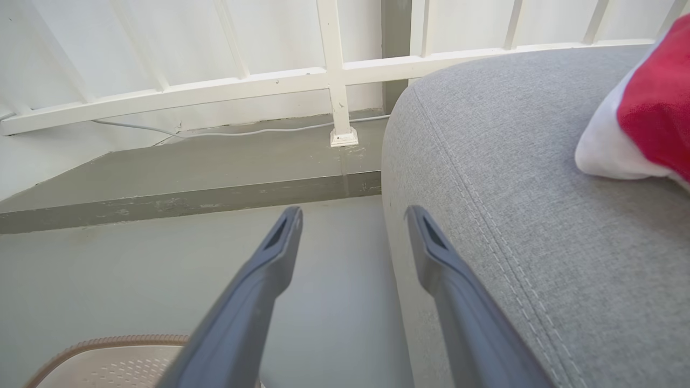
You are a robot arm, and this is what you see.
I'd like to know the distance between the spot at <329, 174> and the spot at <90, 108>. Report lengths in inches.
22.6 in

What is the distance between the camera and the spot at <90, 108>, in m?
0.581 m

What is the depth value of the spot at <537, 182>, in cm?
15.5 cm

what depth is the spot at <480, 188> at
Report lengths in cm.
17.4 cm

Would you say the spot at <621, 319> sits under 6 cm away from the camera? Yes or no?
no

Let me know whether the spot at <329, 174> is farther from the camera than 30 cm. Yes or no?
yes

